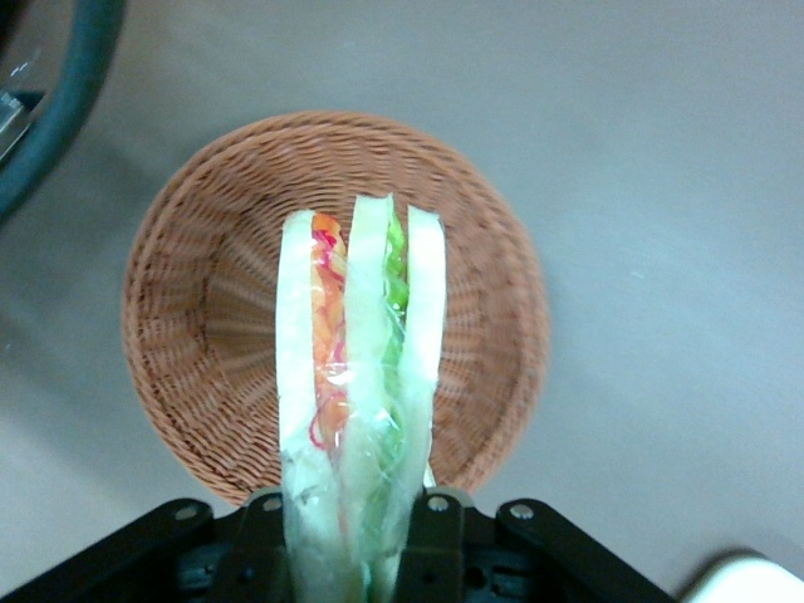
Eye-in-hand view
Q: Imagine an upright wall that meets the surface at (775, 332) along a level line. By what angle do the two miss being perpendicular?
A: 0°.
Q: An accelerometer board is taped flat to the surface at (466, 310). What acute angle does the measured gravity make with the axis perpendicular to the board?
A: 1°.
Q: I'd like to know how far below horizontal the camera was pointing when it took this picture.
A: 79°.
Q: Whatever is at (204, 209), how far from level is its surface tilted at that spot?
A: 59°.
